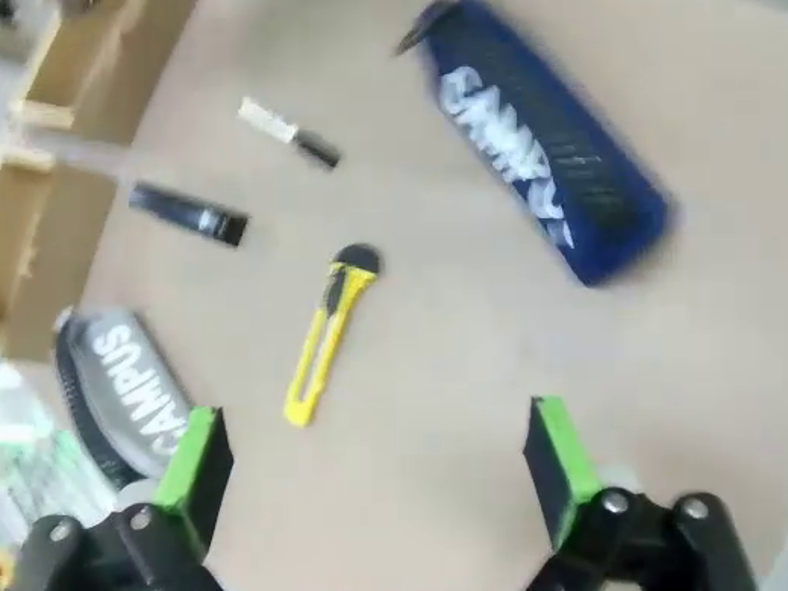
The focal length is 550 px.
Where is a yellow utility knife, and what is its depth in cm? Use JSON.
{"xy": [325, 335], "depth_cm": 41.5}
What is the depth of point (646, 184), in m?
0.270
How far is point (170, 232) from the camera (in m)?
0.532
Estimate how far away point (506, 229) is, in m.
0.366
